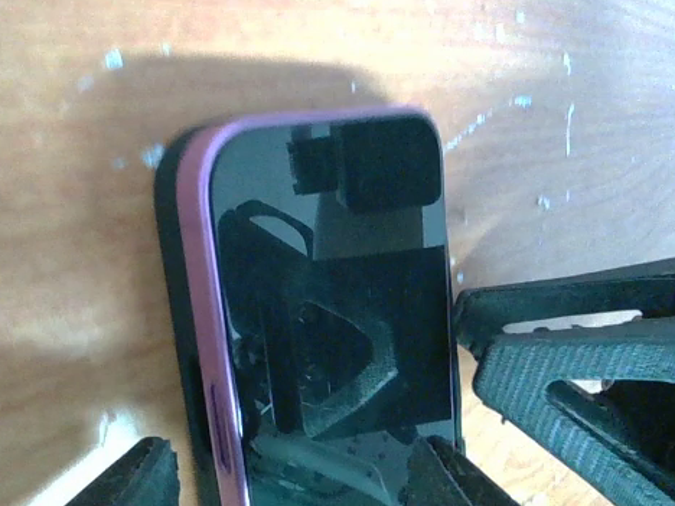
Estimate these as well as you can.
Could you check which is nearer to the camera, the point at <188, 68> or the point at <346, 19>? The point at <188, 68>
Please report the distance between the lens and the point at <615, 141>. (in centimeters) 25.1 centimeters
Compare the depth of the point at <302, 120> and the point at <524, 457>. Which is farther? The point at <524, 457>
The point at <152, 314>: less than 5 centimeters from camera? Write 1 for yes and 0 for no. 0
So how far away from us is the point at <41, 153> in this picture? (in centimeters) 8.9 centimeters
How far is the point at <302, 120> away from the point at <524, 457>? (in centimeters) 16.8 centimeters
how far apart the point at <188, 68> and the point at <615, 141>
(in centimeters) 20.5 centimeters
